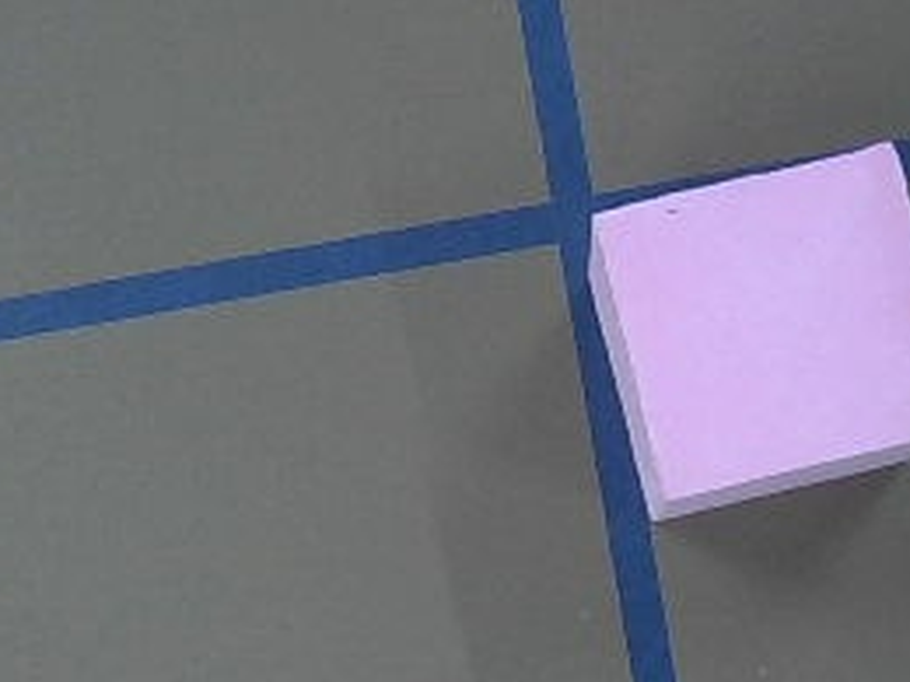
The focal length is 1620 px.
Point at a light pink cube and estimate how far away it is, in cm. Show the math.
Pixel: (771, 334)
Endpoints: (736, 180), (813, 485)
Apparent size = √((813 − 736)² + (485 − 180)²) = 315 px
Physical size ≈ 6.4 cm
Distance from the camera = focal length × physical size ÷ apparent size = 1620 × 6.4 ÷ 315 = 32.9 cm
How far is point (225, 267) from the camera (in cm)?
39.3
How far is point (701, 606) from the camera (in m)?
0.386
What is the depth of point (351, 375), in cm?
39.2
